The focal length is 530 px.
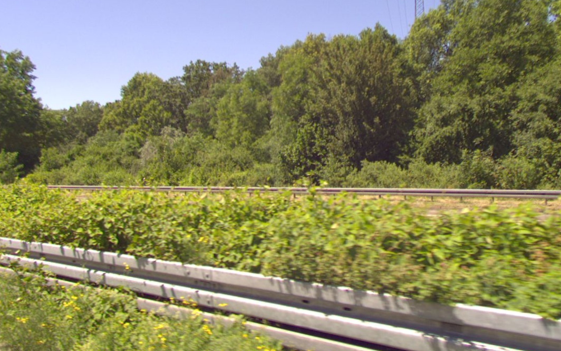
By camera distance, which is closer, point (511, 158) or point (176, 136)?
point (511, 158)

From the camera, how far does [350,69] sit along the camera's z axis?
1139 inches

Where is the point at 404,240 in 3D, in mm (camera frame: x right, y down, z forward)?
(887, 455, 3763)

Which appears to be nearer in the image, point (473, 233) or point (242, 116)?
point (473, 233)

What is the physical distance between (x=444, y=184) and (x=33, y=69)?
234 ft

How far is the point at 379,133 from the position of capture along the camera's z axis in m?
30.1

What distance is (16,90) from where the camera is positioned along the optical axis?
66216 mm

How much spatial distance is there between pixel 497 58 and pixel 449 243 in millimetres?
27774

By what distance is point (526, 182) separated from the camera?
75.9ft

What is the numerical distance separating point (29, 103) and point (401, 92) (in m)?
61.6

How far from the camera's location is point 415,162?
29218 millimetres

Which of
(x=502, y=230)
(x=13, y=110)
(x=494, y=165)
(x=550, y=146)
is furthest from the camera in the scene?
(x=13, y=110)

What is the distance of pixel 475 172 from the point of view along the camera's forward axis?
80.0 feet

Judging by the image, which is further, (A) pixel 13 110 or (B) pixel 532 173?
(A) pixel 13 110

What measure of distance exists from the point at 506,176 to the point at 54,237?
784 inches

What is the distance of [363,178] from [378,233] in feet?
82.3

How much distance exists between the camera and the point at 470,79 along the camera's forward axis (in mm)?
29562

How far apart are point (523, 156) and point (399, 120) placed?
745 centimetres

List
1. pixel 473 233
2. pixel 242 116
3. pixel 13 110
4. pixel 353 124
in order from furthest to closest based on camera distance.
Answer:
pixel 13 110 → pixel 242 116 → pixel 353 124 → pixel 473 233

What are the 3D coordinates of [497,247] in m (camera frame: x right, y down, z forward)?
(1.55, 0.50, 3.75)

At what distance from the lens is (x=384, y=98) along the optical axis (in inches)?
1204

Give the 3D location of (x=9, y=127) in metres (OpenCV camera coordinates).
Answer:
(-33.87, -5.83, 65.81)

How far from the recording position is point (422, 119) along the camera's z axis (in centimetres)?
2920
